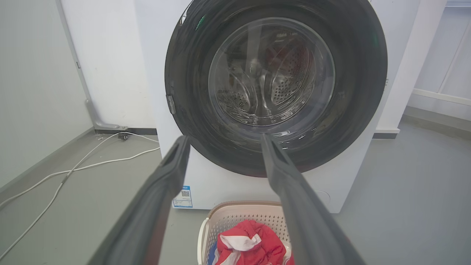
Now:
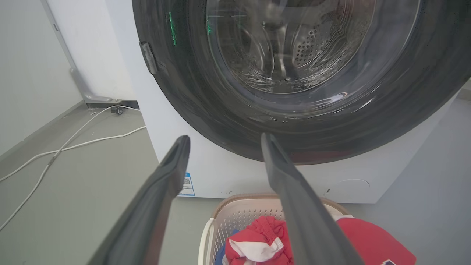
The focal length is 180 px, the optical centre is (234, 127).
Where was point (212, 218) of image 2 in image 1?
[207, 218]
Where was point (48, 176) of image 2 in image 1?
[61, 192]
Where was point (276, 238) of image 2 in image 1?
[256, 234]
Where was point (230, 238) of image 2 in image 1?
[221, 234]
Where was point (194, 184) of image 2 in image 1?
[192, 197]
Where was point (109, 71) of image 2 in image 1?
[120, 103]
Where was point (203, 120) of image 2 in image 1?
[204, 144]
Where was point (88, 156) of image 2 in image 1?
[98, 176]
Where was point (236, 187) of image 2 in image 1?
[226, 198]
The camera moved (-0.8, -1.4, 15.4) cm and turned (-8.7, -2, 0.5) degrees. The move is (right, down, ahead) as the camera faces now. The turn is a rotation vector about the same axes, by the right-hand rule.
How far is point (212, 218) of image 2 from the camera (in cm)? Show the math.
Match in image 1: (207, 218)
Lens distortion: small
Corrected for the turn = (207, 218) rotated by (8.7, 2, -0.5) degrees = (215, 186)
Disparity in y = 186 - 218 = -32 px
Pixels from centre = 186 - 127 = 59 px
Depth = (focal length * move down - pixels from centre * move ahead) / disparity = (180 * (-1.4) - 59 * 15.4) / (-32) = (-252 - 908.6) / (-32) = -1160.6 / (-32) = 36.3 cm
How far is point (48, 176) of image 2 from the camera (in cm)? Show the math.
Match in image 1: (61, 192)
Lens distortion: too large to triangulate
Estimated depth ~ 65.1 cm
